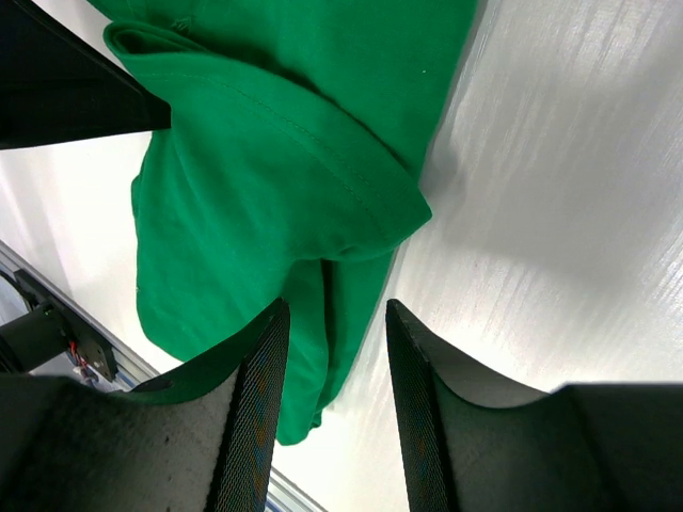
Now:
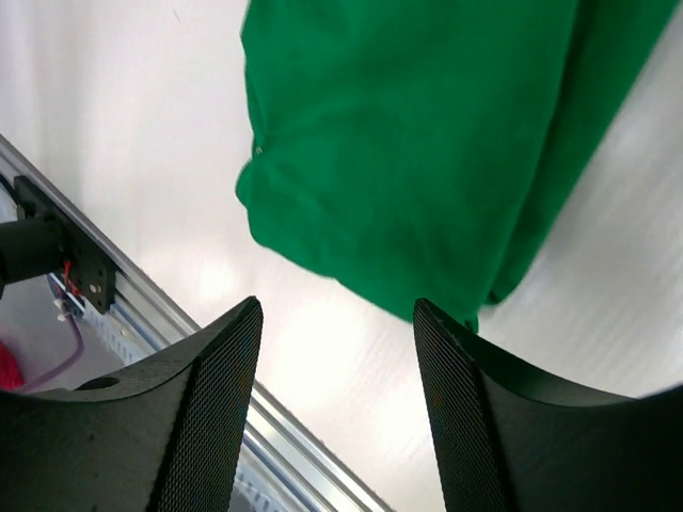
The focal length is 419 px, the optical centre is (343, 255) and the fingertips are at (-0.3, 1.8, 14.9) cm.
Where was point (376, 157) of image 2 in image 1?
[220, 302]
